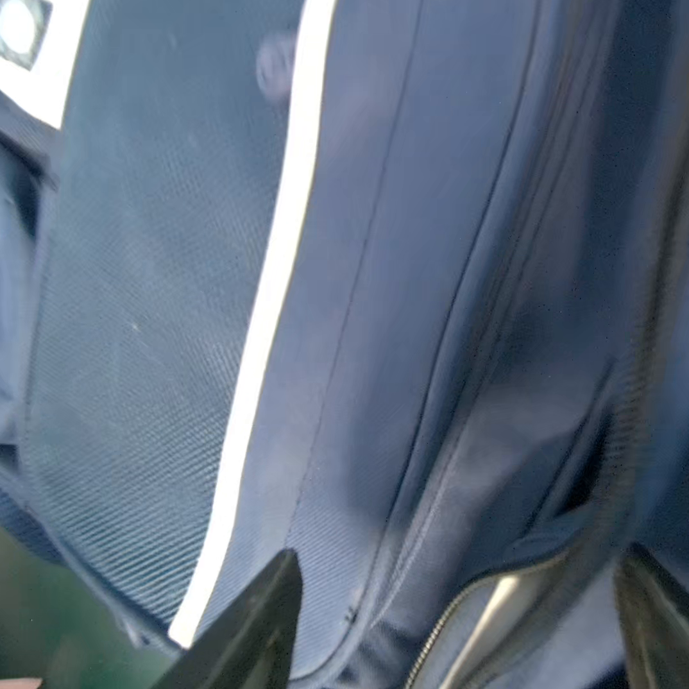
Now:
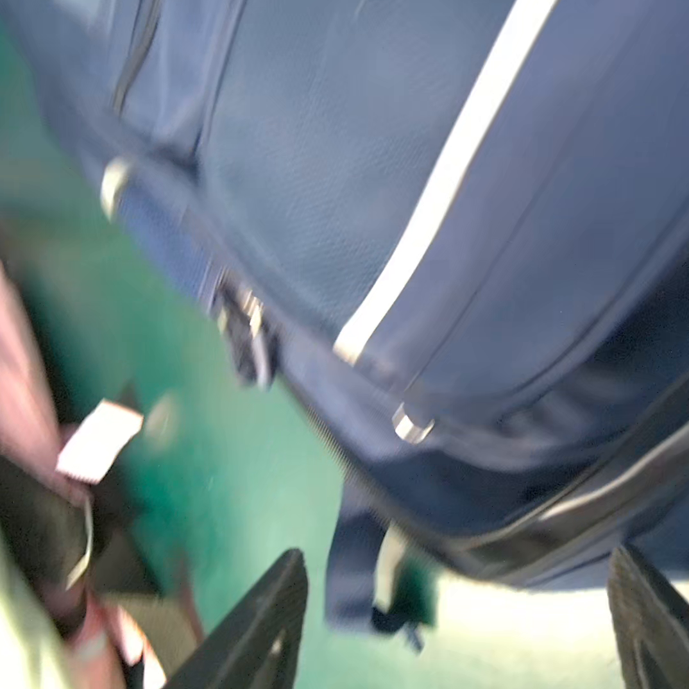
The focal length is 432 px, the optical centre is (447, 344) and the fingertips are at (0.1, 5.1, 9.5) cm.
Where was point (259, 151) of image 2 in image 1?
[73, 457]
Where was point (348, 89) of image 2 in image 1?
[138, 401]
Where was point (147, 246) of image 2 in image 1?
[4, 522]
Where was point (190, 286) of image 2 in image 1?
[51, 557]
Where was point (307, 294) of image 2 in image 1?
[137, 590]
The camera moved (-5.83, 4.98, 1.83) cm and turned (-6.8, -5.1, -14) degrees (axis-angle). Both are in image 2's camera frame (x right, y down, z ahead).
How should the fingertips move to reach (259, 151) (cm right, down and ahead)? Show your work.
Same point in image 1: (73, 457)
Lens distortion: small, but non-square pixels can throw off triangulation
Depth by eye ≈ 15.0 cm
Right of the camera ≈ -6.6 cm
Down from the camera ≈ -6.2 cm
From the fingertips = (right, down, depth) − fingertips = (-6.6, -6.2, 15.0) − (0.1, 5.1, 9.5) = (-6.7, -11.3, 5.5) cm
Would closing now pinch that exact spot? no
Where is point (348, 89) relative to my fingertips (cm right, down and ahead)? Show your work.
Same point in image 1: (138, 401)
Lens distortion: small, but non-square pixels can throw off triangulation
Depth by eye ≈ 13.2 cm
Right of the camera ≈ -3.0 cm
Down from the camera ≈ -7.3 cm
From the fingertips = (right, down, depth) − fingertips = (-3.0, -7.3, 13.2) − (0.1, 5.1, 9.5) = (-3.1, -12.4, 3.7) cm
Would closing now pinch that exact spot? no
